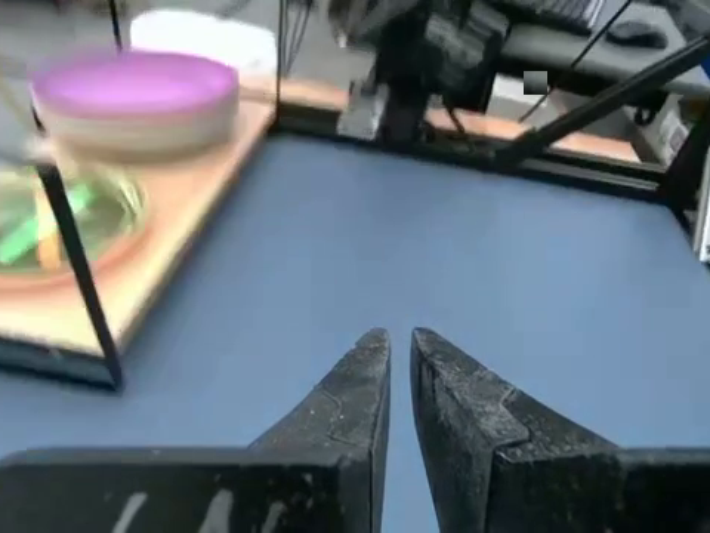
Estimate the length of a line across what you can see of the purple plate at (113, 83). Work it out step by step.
Actual size ~ 18.4 cm
Edges: (33, 84), (237, 84)
Size in pixels = 237 - 33 = 204 px
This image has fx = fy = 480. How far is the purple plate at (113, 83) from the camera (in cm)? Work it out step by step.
Distance = focal length * actual size / size in pixels = 480 * 18.4 / 204 = 43.3 cm
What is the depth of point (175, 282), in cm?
41.7
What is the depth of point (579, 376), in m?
0.391
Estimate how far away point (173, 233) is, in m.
0.400
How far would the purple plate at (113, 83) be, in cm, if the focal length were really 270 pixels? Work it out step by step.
Distance = focal length * actual size / size in pixels = 270 * 18.4 / 204 = 24.4 cm
